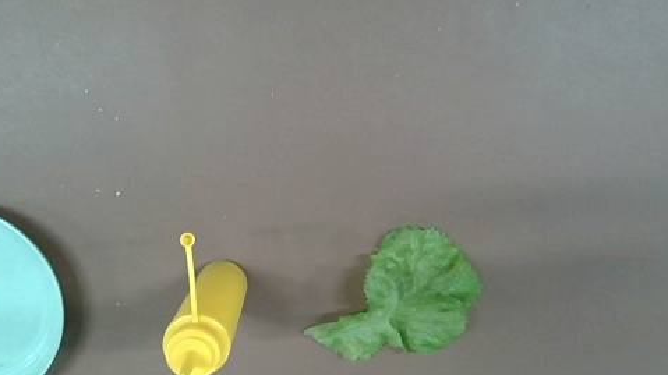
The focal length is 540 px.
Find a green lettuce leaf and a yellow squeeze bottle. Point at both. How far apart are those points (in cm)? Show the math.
Green lettuce leaf: pixel (421, 283), depth ≈ 51.2 cm
Yellow squeeze bottle: pixel (198, 338), depth ≈ 36.7 cm
Difference across the image ≈ 18.0 cm
Depth difference = 51.2 − 36.7 = 14.5 cm
Distance = √(difference across the image² + depth difference²) = √(18.0² + 14.5²) = 23.1 cm
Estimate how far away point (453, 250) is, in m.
0.512
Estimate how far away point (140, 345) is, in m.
0.524
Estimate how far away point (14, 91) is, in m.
0.480
